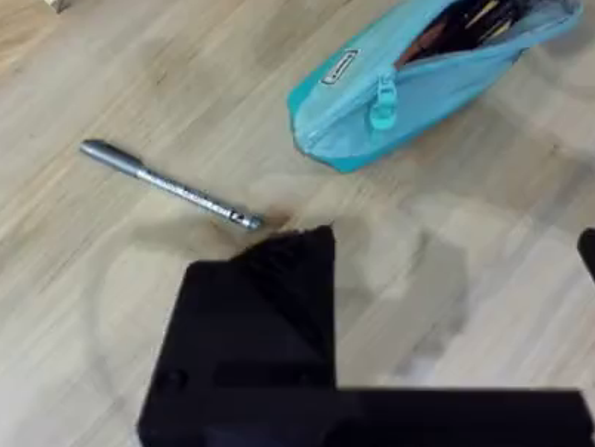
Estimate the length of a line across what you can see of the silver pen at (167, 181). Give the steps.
Actual span ≈ 14.3 cm
Edge pixels: (82, 142), (261, 226)
Span in pixels = √((261 − 82)² + (226 − 142)²) = 198 px
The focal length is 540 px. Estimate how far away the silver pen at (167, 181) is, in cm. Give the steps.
Distance from the camera = focal length × actual span ÷ span in pixels = 540 × 14.3 ÷ 198 = 39.0 cm
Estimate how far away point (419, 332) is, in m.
0.417
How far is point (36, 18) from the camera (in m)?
0.406
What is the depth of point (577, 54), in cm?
46.9
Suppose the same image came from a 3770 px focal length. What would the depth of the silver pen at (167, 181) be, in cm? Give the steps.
Distance from the camera = focal length × actual span ÷ span in pixels = 3770 × 14.3 ÷ 198 = 272.3 cm
